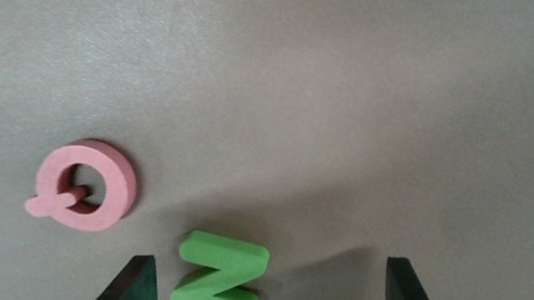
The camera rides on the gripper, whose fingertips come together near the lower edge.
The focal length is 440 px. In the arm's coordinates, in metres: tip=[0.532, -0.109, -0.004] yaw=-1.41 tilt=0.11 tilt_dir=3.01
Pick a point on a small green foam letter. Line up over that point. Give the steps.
Small green foam letter: at (209, 291)
Where the gripper would land: (271, 280)
Gap right in the image ≈ -0.021 m
Gap up in the image ≈ 0.000 m
Image right, in the arm's axes = (cos(yaw), sin(yaw)) = (cos(-1.41), sin(-1.41)) = (0.160, -0.987)
Image up, in the arm's axes = (-sin(yaw), cos(yaw)) = (0.987, 0.160)
Move = gap right × image right + gap up × image up = -0.021 × (0.160, -0.987) + 0.000 × (0.987, 0.160) = (-0.003, 0.021) m
New position = tip + move = (0.532, -0.109) + (-0.003, 0.021) = (0.529, -0.088) m
Distance to move = √((-0.003)² + 0.021²) = 0.021 m
Lined up already (within 0.02 m)? 0.021 ≥ 0.02, so no
